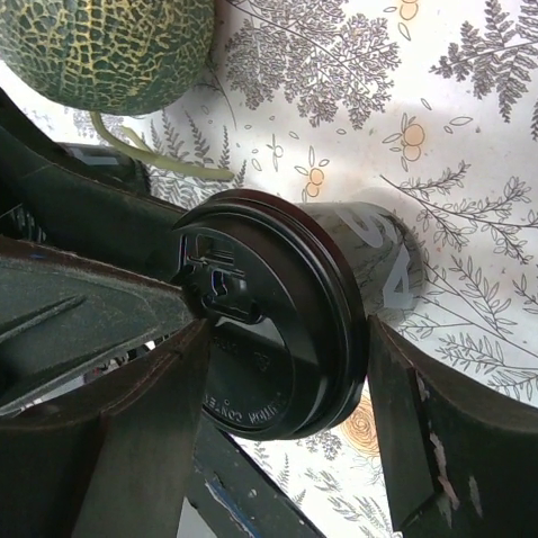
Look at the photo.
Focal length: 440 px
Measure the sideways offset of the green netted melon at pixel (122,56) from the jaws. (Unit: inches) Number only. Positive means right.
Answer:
-3.1
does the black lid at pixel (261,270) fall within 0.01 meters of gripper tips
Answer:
No.
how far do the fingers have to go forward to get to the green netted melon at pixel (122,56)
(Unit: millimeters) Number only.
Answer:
132
